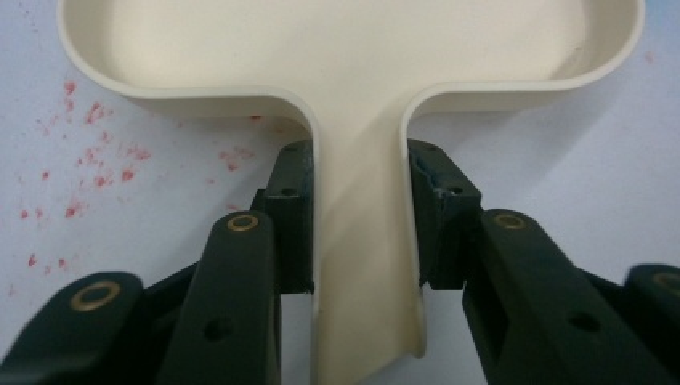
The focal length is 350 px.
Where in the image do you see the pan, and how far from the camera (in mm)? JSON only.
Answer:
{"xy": [350, 48], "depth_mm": 115}

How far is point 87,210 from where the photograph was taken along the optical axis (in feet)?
0.42

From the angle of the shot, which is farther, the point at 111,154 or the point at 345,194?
the point at 111,154

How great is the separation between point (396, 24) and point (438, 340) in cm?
10.9

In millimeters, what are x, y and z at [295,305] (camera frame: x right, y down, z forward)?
(-16, 39, 122)

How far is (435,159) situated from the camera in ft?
0.29

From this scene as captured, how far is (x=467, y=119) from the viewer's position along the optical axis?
0.422ft

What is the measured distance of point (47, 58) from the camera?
133 mm

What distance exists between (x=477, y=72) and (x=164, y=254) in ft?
0.41

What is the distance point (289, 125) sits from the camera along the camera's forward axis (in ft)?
0.41

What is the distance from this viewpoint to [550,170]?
12.7 cm

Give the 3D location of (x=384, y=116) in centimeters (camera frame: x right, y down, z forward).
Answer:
(1.3, -2.4, 10.7)

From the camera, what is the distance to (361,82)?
0.11m

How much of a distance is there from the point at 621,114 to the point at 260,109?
0.428 feet

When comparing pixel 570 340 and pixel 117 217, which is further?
pixel 117 217

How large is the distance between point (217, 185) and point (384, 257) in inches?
2.65

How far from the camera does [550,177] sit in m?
0.13

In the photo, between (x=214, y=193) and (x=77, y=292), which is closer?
(x=77, y=292)
